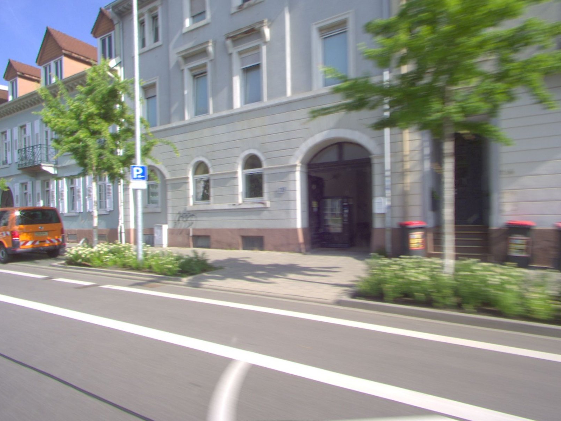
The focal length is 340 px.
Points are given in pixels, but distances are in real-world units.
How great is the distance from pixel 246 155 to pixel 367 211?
8.70 metres

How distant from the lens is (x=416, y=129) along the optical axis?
6245mm

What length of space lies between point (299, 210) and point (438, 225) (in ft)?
14.6

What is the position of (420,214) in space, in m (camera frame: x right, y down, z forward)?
(4.00, 0.12, 9.78)

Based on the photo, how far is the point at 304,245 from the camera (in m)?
11.9

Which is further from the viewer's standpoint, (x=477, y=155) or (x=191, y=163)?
(x=191, y=163)

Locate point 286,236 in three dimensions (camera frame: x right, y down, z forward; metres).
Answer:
(0.24, 0.88, 12.06)

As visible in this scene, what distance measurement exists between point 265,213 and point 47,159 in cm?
1666

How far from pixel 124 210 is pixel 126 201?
44 cm

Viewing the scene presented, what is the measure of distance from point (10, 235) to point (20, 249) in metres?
0.61

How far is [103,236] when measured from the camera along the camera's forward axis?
17934 mm

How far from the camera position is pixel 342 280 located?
25.6 ft

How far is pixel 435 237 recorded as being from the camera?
10.3 m

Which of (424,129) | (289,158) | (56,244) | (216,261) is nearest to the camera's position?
(424,129)

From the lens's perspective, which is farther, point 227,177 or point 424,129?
point 227,177

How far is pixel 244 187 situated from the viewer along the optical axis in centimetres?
1338

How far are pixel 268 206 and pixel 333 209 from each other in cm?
257

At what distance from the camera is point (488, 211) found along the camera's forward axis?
379 inches

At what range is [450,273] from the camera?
5.95m

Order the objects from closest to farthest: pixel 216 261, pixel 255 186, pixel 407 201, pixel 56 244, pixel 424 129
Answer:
pixel 424 129 → pixel 407 201 → pixel 216 261 → pixel 56 244 → pixel 255 186

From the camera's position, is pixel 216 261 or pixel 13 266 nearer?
pixel 216 261

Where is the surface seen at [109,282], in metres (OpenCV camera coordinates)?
(-4.31, 1.76, 8.71)

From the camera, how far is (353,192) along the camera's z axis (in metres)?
17.1
